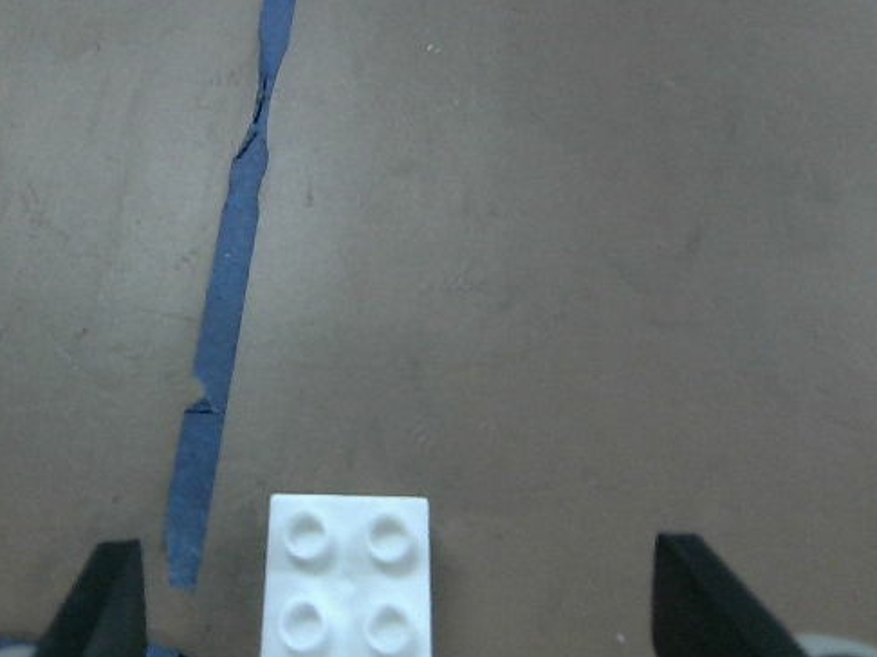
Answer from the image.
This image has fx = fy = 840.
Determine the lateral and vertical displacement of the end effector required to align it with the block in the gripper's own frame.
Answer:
Roughly 9mm to the left and 3mm down.
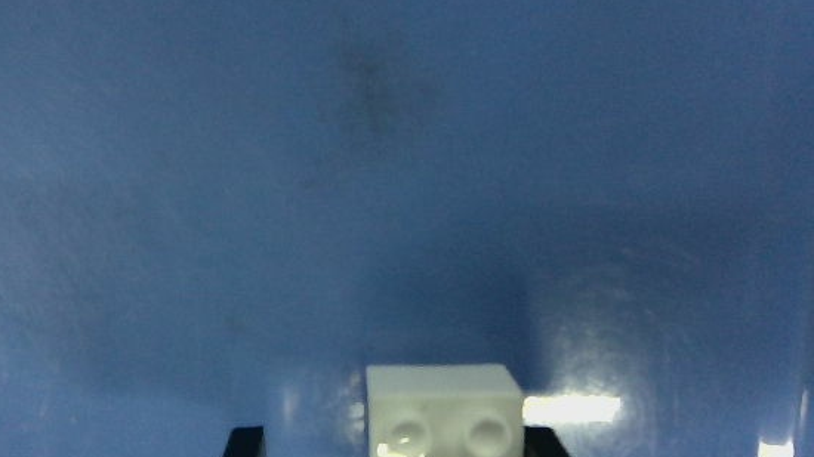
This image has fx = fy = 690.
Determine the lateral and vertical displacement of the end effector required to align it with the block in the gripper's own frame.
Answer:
Roughly 10mm to the right and 12mm up.
